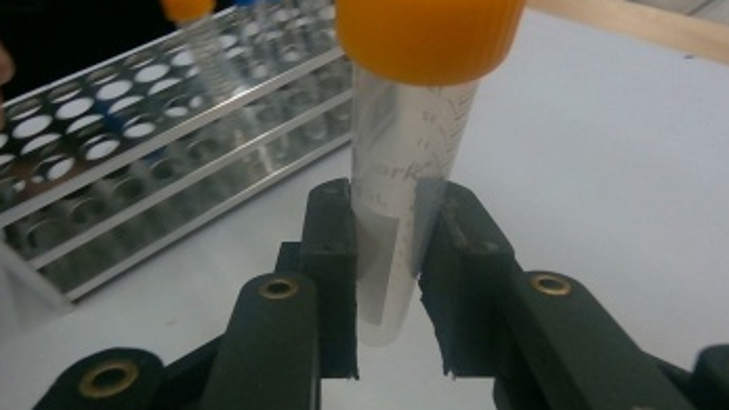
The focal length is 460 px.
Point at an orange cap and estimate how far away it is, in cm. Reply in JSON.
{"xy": [427, 22], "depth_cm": 4.8}
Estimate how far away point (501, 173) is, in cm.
27.8
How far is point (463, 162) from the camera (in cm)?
28.9
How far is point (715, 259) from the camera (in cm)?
22.1
